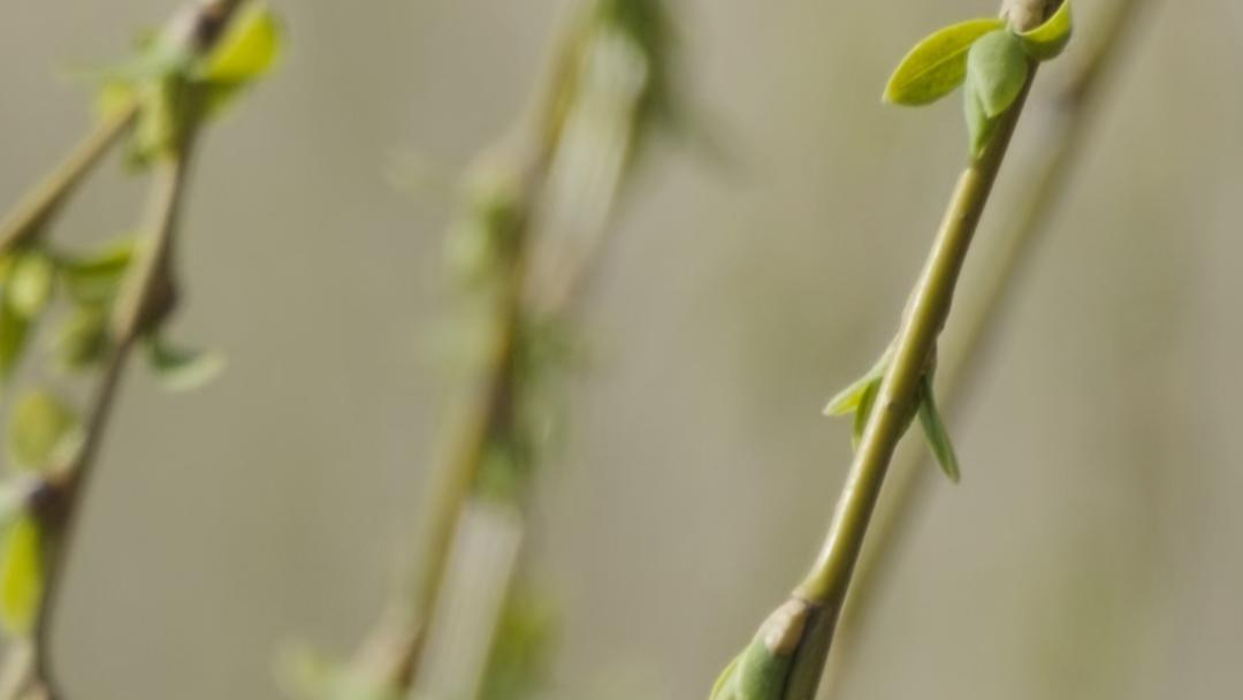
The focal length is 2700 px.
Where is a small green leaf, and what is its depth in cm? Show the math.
Position in the image: (936, 63)
Edges: (885, 101), (998, 18)
Size in the image = sqrt((998 - 885)**2 + (101 - 18)**2) = 140 px
Actual size ~ 1.0 cm
Depth = focal length * actual size / size in the image = 2700 * 1.0 / 140 = 19.3 cm
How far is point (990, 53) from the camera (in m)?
0.182
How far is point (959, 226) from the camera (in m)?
0.171
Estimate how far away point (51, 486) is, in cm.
25.4
